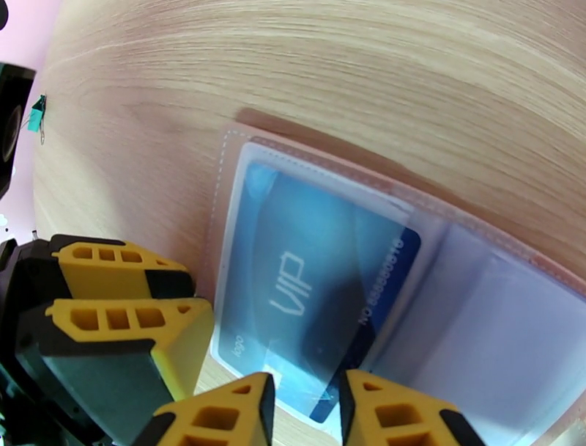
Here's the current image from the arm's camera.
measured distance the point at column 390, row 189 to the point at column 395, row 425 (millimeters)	66
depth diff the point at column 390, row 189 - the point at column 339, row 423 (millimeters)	-25
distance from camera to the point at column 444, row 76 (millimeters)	66
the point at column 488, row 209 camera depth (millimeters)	69
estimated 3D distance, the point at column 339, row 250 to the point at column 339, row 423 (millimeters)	73
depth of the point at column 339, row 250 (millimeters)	84
